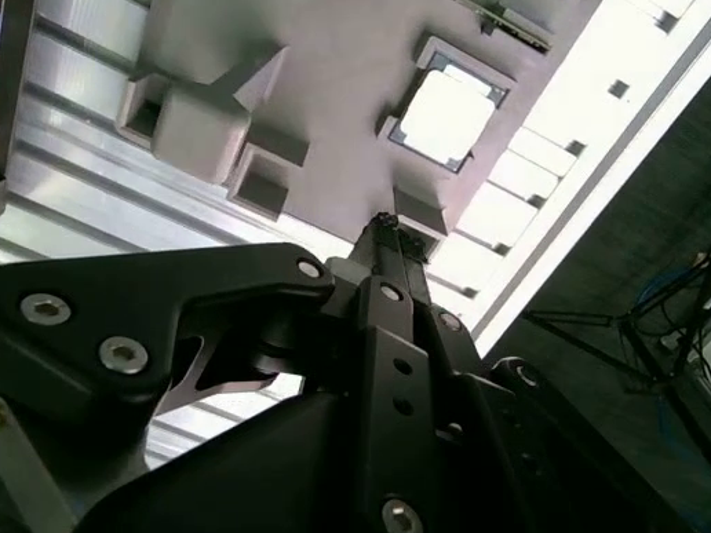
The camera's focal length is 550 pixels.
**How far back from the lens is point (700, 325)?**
124.5 centimeters.

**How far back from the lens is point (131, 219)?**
37.5 centimeters.

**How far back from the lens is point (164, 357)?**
7.5 centimeters.

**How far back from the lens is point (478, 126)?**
31.4 centimeters.

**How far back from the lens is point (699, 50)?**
31.3 centimeters.

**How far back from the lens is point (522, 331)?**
141.3 centimeters.

